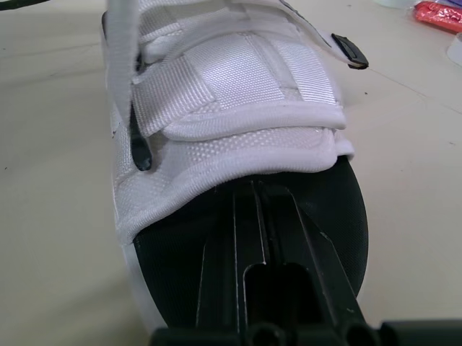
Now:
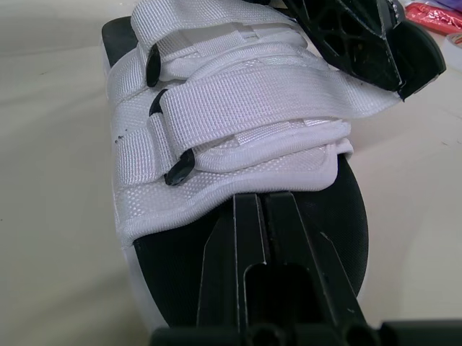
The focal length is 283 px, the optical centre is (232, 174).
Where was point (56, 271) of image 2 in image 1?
[60, 273]
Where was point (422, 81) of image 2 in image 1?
moved
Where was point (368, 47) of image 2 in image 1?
moved
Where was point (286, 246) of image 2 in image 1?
on the gripper
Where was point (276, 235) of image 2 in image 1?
on the gripper
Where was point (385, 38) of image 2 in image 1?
moved
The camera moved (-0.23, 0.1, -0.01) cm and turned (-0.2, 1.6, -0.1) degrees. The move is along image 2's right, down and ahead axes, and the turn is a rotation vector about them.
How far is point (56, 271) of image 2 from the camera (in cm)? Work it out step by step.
Same point in image 1: (60, 273)
Lens distortion: small
With the camera's turn undone = (60, 273) rotated by (0.2, -1.6, 0.1) degrees = (49, 273)
Parallax in x = 49 - 56 = -7 px, too small to triangulate
Estimated depth ≈ 9.5 cm
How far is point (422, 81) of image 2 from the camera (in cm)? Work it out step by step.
Same point in image 1: it moved, so can't triangulate
Estimated depth ≈ 10.4 cm
